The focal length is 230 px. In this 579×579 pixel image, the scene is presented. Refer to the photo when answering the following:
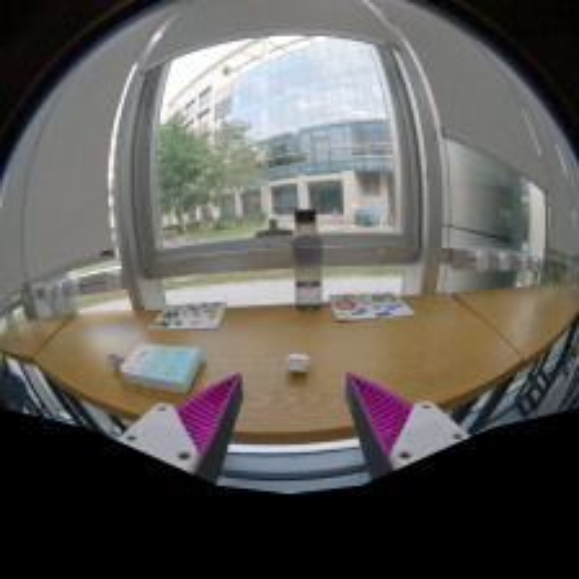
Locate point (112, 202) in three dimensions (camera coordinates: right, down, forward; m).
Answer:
(-0.565, -0.273, 0.505)

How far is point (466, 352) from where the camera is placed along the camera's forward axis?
1.106 feet

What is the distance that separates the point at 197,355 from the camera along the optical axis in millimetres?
377

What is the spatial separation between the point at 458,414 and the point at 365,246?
556 mm

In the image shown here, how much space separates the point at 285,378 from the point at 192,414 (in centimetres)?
27.8

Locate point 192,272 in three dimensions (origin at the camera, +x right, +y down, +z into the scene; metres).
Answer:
(-0.307, -0.051, 0.667)

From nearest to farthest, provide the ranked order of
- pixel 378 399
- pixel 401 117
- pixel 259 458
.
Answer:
pixel 378 399
pixel 401 117
pixel 259 458

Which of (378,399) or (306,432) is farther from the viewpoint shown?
(306,432)

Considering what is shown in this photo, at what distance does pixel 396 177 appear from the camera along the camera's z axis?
0.605 meters

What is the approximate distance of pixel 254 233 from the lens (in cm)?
66.8

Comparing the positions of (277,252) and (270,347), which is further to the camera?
(277,252)

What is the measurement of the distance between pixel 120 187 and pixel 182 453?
763 mm

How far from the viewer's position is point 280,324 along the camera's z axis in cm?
52.3

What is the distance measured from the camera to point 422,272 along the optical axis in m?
0.609

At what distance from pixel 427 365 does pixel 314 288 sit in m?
0.325

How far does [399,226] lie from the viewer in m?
0.648

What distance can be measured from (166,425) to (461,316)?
63.9cm

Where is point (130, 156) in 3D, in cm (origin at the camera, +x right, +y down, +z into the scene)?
(-51.5, -42.8, 48.6)

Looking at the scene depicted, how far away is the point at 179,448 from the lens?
6.3 centimetres

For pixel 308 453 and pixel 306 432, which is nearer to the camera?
pixel 306 432

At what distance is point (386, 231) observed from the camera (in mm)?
681

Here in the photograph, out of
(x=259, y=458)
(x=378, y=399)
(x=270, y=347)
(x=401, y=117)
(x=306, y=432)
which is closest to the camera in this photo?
(x=378, y=399)

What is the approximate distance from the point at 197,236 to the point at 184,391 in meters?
0.520
